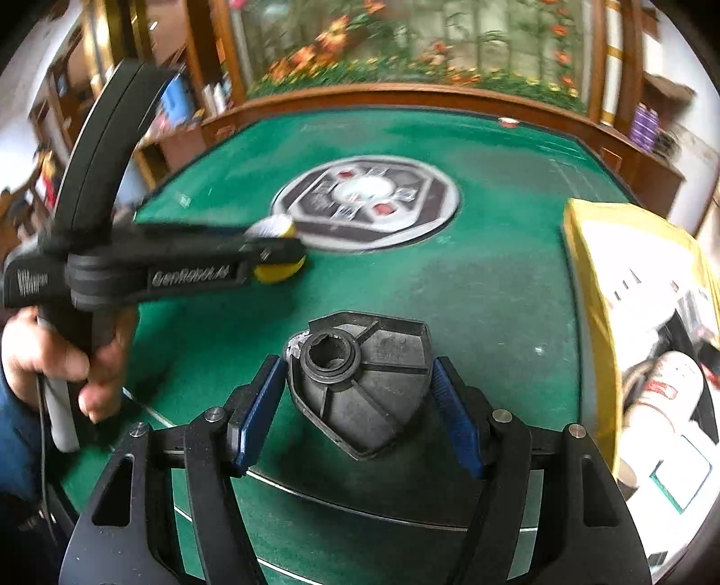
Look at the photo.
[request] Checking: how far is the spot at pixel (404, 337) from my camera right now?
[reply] Roughly 11.7 cm from the viewpoint.
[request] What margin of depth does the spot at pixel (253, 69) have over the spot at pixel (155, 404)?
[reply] The spot at pixel (253, 69) is 90.8 cm farther back.
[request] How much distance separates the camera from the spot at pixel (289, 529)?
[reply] Around 9.2 cm.
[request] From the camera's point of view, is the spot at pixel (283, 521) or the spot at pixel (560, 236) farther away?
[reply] My answer is the spot at pixel (560, 236).
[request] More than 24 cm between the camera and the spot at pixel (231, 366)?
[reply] no
